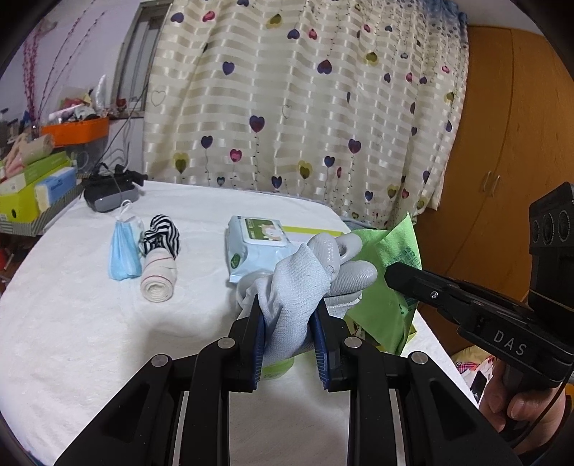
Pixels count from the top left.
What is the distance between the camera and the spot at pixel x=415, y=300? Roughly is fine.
12 cm.
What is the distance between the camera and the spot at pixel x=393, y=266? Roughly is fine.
14 cm.
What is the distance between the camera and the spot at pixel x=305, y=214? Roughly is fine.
61 cm.
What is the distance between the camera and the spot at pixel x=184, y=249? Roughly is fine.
36 cm.
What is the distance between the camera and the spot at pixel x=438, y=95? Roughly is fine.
67 cm.
